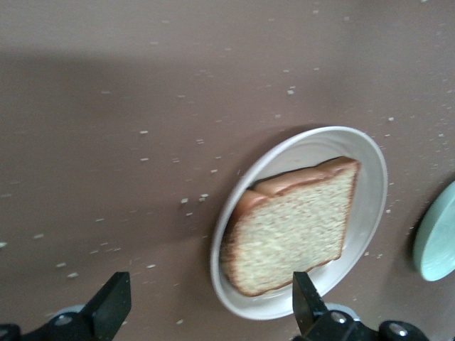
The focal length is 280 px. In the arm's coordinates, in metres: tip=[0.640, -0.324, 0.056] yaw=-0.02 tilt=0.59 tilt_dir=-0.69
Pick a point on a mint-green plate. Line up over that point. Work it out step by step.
Mint-green plate: at (435, 238)
Spot straight below the gripper: (177, 221)
Error right in the image ≈ 0.414 m
Error up in the image ≈ -0.164 m
Image right, in the arm's axes = (cos(yaw), sin(yaw)) = (cos(-0.02), sin(-0.02)) = (1.000, -0.020)
Image up, in the arm's axes = (-sin(yaw), cos(yaw)) = (0.020, 1.000)
Move = error right * image right + error up * image up = 0.414 * (1.000, -0.020) + (-0.164) * (0.020, 1.000) = (0.411, -0.172) m
New position = tip + move = (0.640, -0.324) + (0.411, -0.172) = (1.051, -0.496) m
Distance to move = sqrt(0.411^2 + (-0.172)^2) = 0.446 m
Lined up to begin with (within 0.02 m)? 0.446 >= 0.02, so no
